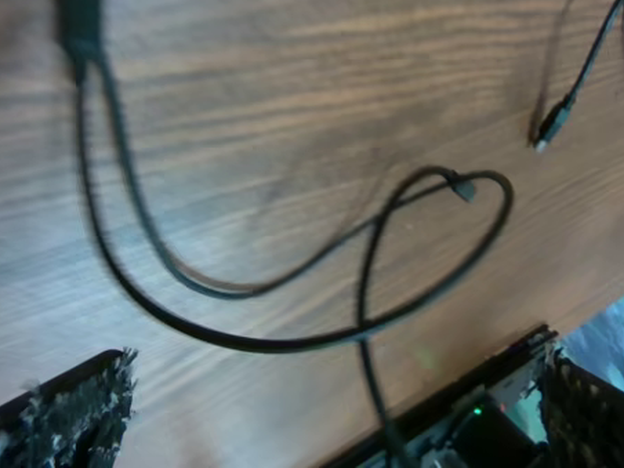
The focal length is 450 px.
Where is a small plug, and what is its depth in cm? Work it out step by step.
Pixel: (557, 116)
Edge pixels: (535, 147), (571, 98)
Apparent size = √((571 − 535)² + (147 − 98)²) = 61 px
True size ≈ 4.4 cm
Depth = focal length × true size / apparent size = 450 × 4.4 / 61 = 32.5 cm
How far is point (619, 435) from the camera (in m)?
0.07
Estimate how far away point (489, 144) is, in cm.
32.5
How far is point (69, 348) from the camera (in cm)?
22.2
